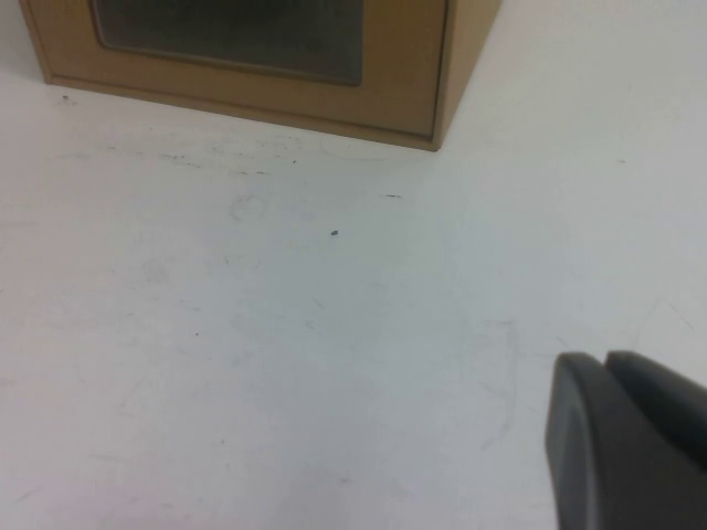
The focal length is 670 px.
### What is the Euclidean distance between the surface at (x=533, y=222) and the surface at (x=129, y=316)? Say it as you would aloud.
twenty centimetres

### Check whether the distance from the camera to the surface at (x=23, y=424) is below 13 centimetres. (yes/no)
no

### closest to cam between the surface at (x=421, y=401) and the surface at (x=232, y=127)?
the surface at (x=421, y=401)

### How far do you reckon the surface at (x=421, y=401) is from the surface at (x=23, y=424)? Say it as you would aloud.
fifteen centimetres

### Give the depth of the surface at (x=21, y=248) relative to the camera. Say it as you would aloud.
thirty-one centimetres

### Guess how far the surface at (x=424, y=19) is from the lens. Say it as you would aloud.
thirty-four centimetres

